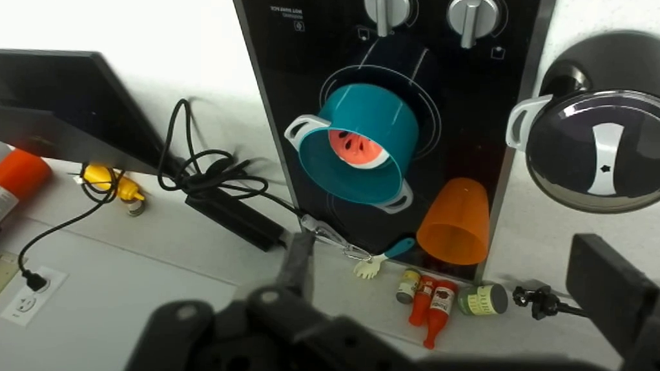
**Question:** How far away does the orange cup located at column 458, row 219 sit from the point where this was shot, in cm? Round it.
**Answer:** Around 50cm.

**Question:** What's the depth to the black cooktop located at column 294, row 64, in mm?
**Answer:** Around 525mm.

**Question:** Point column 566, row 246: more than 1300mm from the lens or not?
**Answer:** No.

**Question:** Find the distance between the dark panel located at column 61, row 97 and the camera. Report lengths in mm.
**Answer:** Around 772mm.

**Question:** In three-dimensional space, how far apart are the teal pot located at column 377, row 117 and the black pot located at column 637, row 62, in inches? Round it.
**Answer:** Around 9in.

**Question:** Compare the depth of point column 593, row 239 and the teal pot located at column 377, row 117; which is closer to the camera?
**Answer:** Point column 593, row 239.

